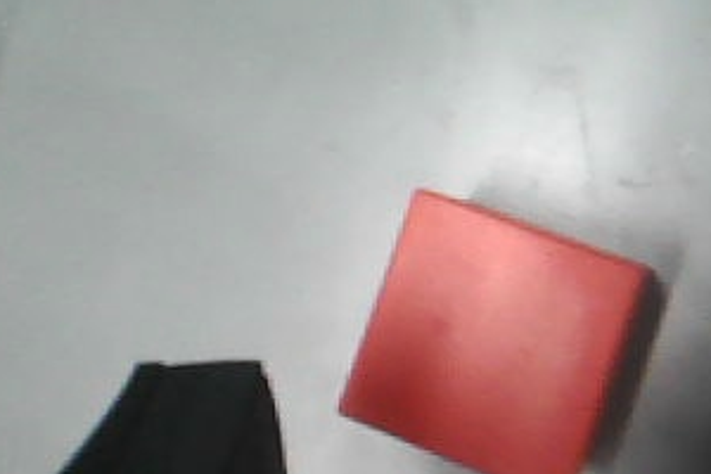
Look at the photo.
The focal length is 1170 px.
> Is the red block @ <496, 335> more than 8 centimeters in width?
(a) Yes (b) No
b
